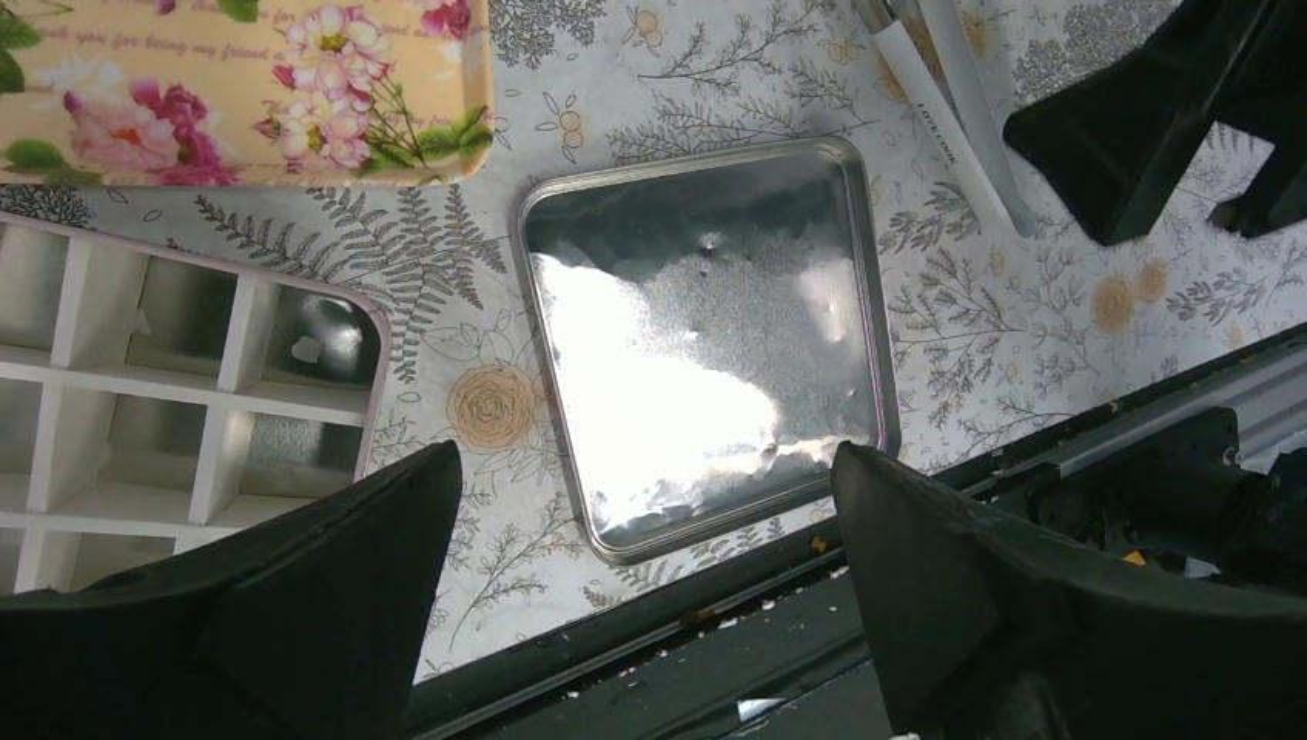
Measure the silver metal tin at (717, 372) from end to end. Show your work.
True span ≈ 18.8 cm
Opposite edges: (682, 159), (742, 524)
Span in pixels = √((742 - 682)² + (524 - 159)²) = 370 px
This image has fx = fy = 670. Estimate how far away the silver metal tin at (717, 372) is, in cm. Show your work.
Distance from the camera = focal length × true span / span in pixels = 670 × 18.8 / 370 = 34.0 cm
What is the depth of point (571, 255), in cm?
30.7
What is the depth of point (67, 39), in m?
0.233
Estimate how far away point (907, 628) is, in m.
0.108
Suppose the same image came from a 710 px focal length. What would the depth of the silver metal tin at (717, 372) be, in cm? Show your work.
Distance from the camera = focal length × true span / span in pixels = 710 × 18.8 / 370 = 36.1 cm
